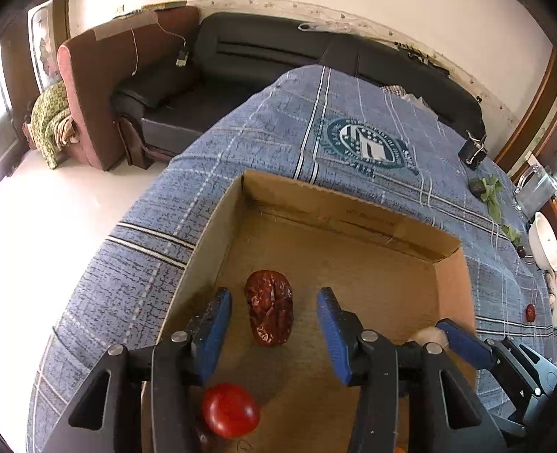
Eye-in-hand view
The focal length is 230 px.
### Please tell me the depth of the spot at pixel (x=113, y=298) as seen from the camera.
Approx. 11.3 cm.

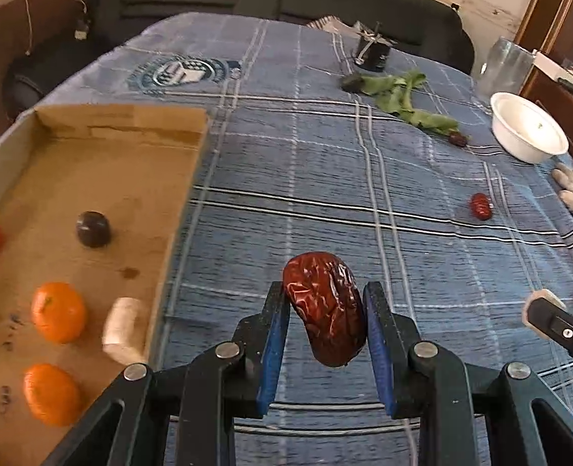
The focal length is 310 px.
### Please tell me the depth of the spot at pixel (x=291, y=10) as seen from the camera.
Approx. 103.0 cm.

